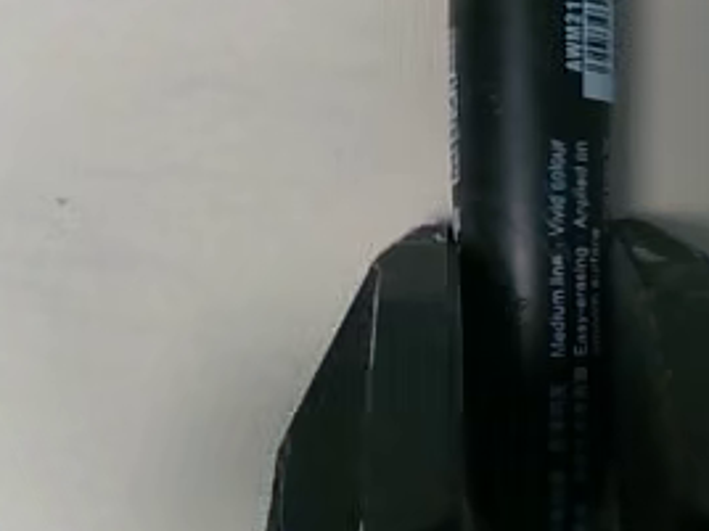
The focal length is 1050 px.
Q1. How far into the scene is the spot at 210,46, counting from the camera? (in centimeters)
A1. About 12.4 centimeters.

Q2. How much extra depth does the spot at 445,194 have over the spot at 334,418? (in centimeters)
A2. About 2.8 centimeters.

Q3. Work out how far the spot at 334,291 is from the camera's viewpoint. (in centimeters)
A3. About 12.2 centimeters.

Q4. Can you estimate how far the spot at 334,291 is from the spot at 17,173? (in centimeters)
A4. About 4.0 centimeters.

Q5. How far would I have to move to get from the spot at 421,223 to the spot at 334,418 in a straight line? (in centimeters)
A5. About 3.5 centimeters.

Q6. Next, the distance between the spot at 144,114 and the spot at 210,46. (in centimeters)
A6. About 1.1 centimeters.

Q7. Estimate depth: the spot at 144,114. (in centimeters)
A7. About 12.5 centimeters.

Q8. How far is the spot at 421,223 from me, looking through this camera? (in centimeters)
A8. About 12.1 centimeters.

